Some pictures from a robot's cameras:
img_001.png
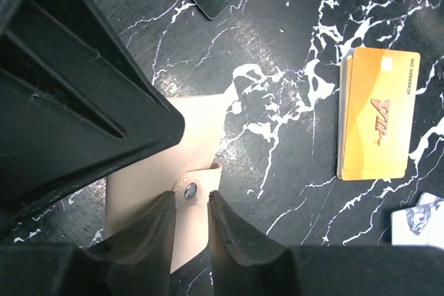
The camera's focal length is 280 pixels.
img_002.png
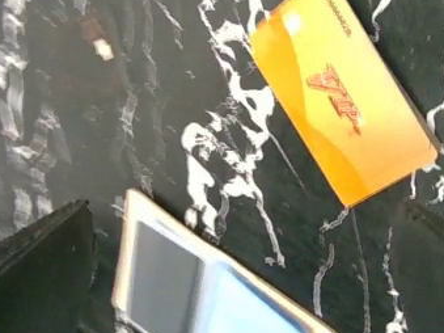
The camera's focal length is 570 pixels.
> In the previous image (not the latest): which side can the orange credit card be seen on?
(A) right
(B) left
A
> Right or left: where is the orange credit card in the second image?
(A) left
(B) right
B
